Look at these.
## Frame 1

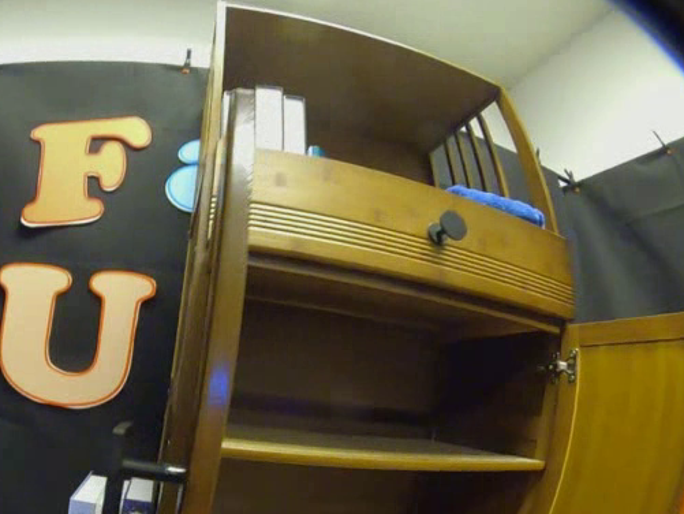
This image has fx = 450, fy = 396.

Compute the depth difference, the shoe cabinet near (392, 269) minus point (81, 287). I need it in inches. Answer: -8.6
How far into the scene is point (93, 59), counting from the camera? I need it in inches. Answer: 38.4
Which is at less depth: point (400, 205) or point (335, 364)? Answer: point (400, 205)
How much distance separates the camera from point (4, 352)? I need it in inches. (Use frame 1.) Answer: 25.0
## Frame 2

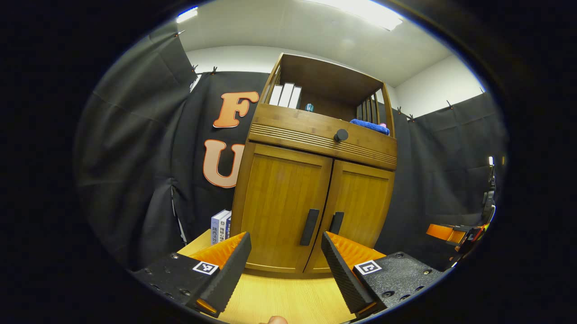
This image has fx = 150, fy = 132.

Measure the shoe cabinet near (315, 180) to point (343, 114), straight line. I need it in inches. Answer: 27.2
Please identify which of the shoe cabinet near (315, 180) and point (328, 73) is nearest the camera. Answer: shoe cabinet near (315, 180)
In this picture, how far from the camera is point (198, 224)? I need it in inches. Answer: 33.3
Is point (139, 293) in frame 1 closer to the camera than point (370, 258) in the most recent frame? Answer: nope
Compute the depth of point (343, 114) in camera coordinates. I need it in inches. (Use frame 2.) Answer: 34.7
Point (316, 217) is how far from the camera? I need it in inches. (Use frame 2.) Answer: 15.6
